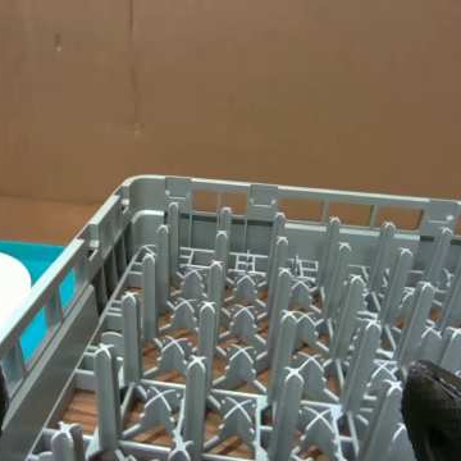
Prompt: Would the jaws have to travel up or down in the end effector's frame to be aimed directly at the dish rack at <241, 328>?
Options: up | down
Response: down

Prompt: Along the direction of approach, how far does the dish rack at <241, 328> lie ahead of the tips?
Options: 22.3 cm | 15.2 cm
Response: 22.3 cm

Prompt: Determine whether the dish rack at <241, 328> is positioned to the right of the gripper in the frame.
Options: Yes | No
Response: Yes

